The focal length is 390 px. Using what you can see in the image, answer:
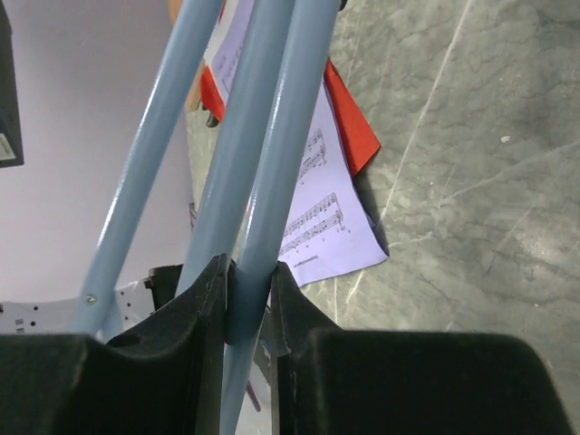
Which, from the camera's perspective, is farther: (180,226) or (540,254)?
(180,226)

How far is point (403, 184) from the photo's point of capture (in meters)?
0.240

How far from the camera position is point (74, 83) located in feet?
2.322

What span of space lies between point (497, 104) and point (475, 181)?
3.7cm

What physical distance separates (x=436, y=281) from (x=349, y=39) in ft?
0.542

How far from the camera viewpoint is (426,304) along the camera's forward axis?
23.9 cm

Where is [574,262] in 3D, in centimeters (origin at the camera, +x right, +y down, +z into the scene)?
(11.0, 1.7, 15.9)

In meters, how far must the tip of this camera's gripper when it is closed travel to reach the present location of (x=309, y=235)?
0.197

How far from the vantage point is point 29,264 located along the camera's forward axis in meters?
0.761

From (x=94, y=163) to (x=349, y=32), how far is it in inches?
26.06

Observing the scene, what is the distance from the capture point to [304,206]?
0.347 metres

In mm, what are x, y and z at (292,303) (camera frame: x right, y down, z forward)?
(0, 21, 95)

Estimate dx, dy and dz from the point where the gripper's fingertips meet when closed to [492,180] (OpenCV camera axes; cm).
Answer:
(10.8, -3.5, 3.7)

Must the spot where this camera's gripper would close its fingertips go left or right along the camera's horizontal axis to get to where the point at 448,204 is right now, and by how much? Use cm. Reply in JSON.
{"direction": "right", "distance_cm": 9.8}

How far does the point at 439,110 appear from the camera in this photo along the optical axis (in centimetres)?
20.6

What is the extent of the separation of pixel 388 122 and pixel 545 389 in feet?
0.743

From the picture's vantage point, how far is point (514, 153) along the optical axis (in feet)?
0.572

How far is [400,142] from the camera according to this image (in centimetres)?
23.7

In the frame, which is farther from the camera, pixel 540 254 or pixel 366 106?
pixel 366 106

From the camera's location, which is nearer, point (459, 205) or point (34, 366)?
point (34, 366)

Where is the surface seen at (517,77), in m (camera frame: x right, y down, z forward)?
(0.094, -0.058, 0.167)

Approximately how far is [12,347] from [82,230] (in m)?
0.864

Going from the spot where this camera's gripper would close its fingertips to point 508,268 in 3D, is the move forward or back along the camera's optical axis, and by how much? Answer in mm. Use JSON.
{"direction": "forward", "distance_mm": 37}

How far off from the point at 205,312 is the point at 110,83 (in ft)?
2.556

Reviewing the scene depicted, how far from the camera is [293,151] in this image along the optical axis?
114 mm

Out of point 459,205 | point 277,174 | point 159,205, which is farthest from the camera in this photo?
point 159,205

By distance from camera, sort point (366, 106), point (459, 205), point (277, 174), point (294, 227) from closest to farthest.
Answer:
1. point (277, 174)
2. point (459, 205)
3. point (366, 106)
4. point (294, 227)
